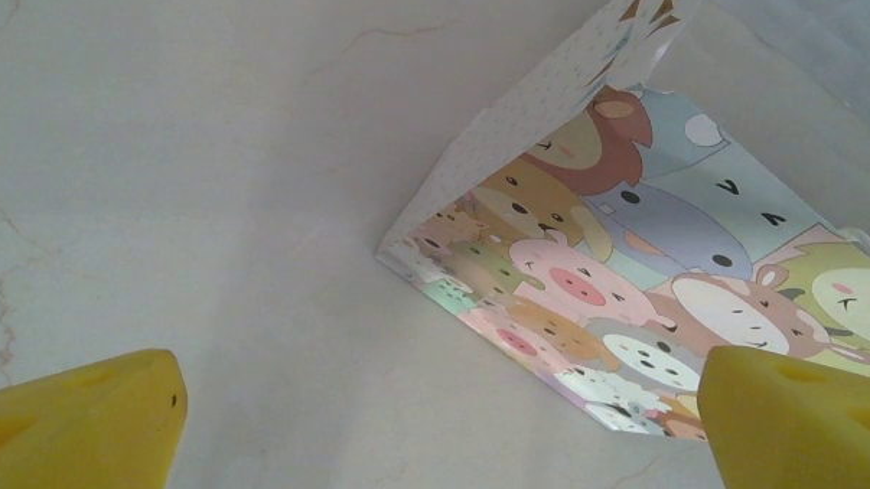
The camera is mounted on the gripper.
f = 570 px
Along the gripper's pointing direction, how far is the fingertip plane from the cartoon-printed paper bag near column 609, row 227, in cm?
9.6
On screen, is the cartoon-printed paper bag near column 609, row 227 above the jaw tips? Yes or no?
yes
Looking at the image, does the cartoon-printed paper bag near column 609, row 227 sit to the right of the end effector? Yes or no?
yes
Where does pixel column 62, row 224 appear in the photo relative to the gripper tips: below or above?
above
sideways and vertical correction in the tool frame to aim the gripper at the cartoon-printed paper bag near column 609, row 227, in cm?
5.8 right and 3.1 down
